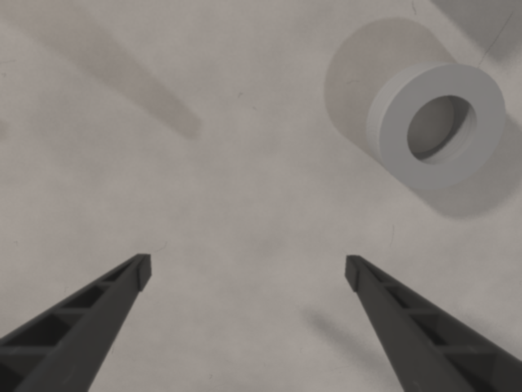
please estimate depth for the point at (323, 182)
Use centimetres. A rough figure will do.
approx. 19 cm
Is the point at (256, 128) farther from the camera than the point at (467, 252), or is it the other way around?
the point at (467, 252)
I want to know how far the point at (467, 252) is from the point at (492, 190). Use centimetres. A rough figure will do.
approx. 4 cm
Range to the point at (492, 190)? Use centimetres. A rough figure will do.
approx. 20 cm
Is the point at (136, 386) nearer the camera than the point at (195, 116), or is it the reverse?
the point at (195, 116)
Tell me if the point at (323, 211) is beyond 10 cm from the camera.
yep
